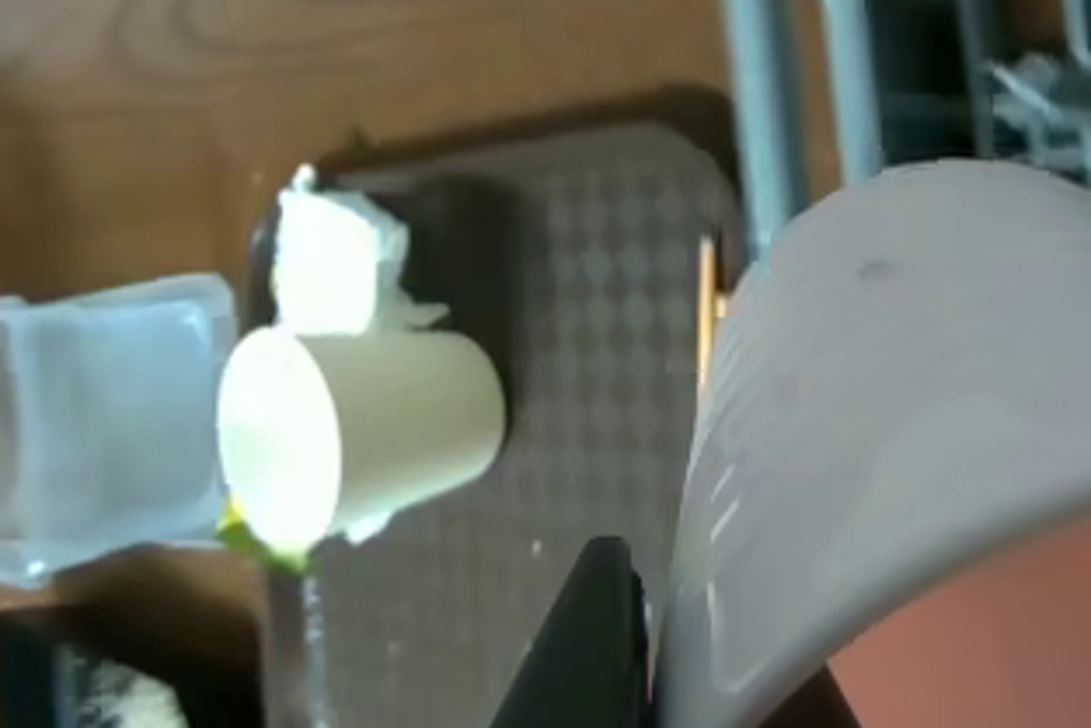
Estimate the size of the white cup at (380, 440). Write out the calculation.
Physical size ≈ 10.1 cm
Edges: (221, 440), (500, 440)
Size in pixels = 500 - 221 = 279 px
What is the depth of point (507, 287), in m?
0.435
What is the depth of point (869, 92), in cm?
26.0
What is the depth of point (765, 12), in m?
0.237
